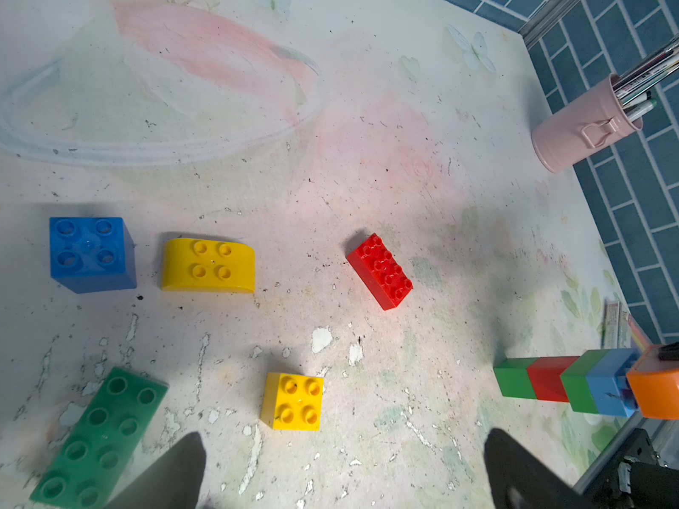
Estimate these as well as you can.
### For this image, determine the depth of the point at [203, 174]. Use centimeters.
It's about 24.1 cm away.

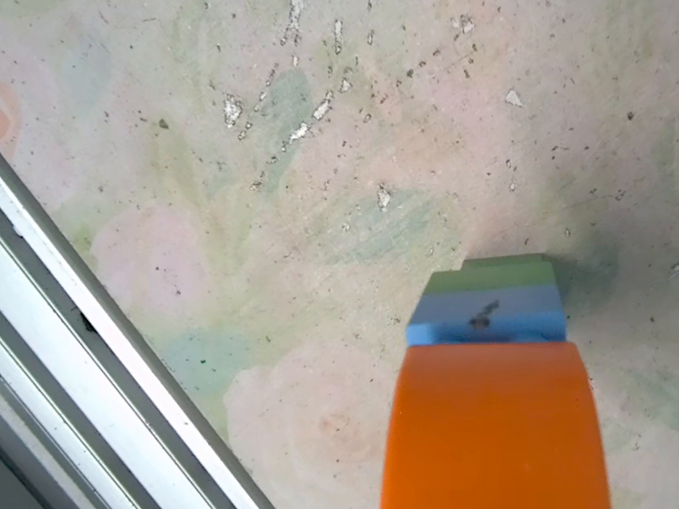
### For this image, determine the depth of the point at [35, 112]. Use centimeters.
It's about 25.6 cm away.

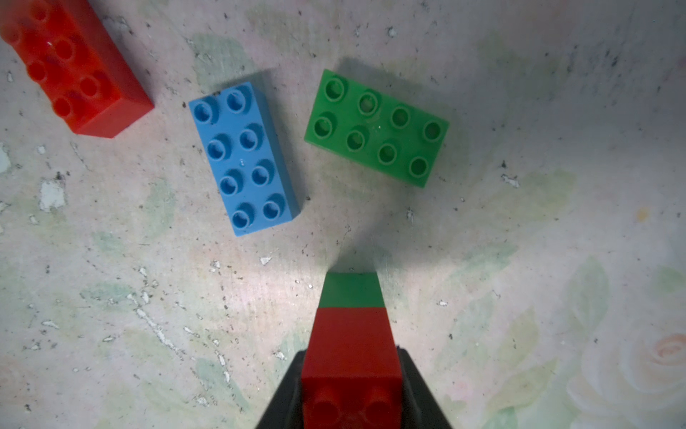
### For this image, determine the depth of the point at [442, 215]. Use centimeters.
It's about 14.2 cm away.

